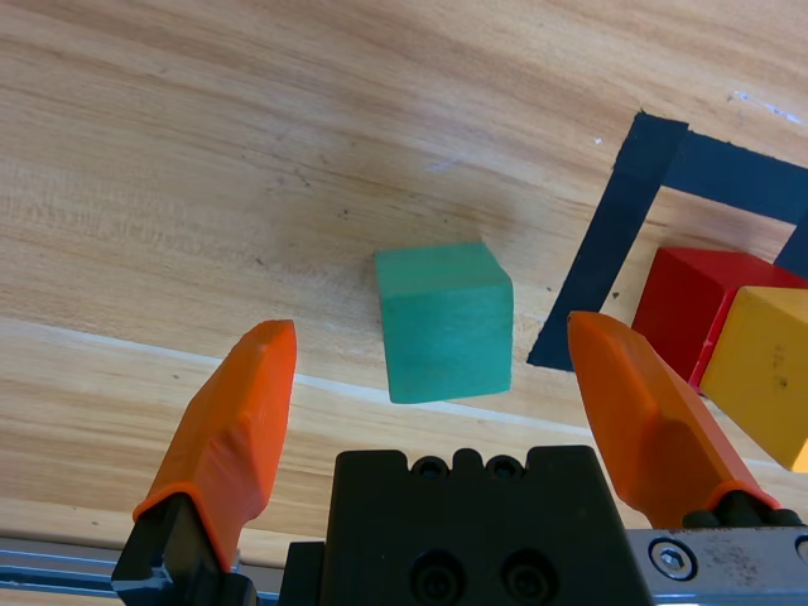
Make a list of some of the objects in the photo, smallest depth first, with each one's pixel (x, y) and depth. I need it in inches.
yellow cube: [756, 373], 5.8 in
green cube: [447, 312], 5.9 in
red cube: [684, 304], 6.8 in
dark blue tape: [645, 157], 6.9 in
dark blue tape: [722, 172], 7.1 in
dark blue tape: [793, 258], 7.8 in

